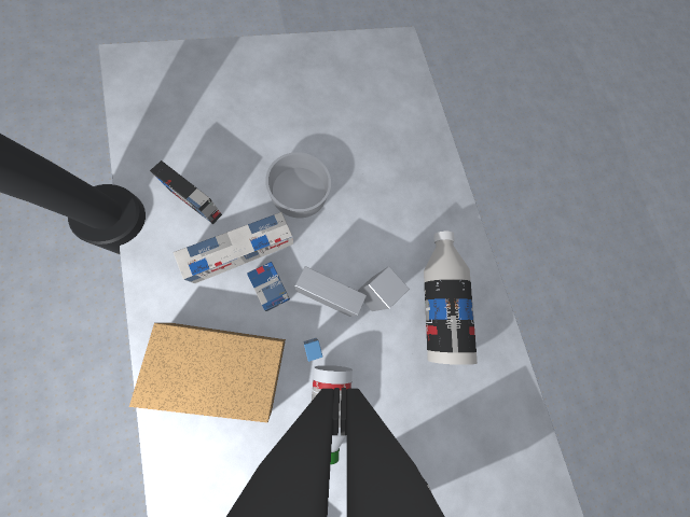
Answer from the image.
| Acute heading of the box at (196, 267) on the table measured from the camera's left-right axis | 25° |
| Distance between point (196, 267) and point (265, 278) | 9.0 cm |
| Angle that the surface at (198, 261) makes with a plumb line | 90° |
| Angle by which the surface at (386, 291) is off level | 0° |
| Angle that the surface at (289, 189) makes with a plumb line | 90° |
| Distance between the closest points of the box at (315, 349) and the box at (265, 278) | 6.4 cm |
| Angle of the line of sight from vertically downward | 15° |
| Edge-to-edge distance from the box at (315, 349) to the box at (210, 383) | 2.6 cm |
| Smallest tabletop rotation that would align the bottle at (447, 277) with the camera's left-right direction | 89° |
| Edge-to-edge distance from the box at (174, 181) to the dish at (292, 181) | 7.6 cm |
